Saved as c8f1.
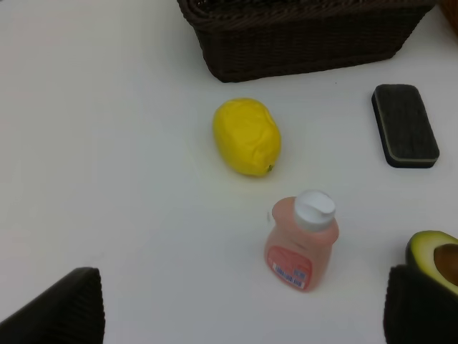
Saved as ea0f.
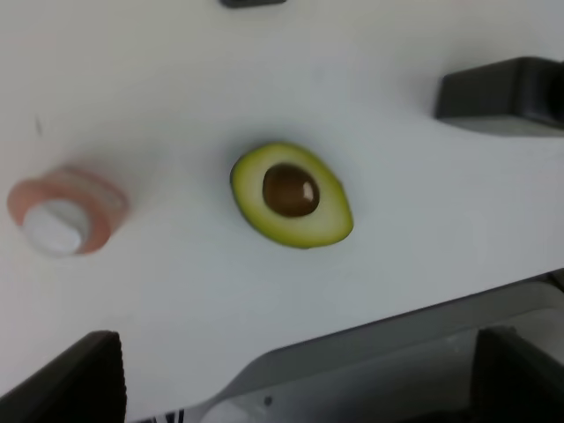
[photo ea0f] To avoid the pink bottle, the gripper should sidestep right.
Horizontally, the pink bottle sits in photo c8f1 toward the right.
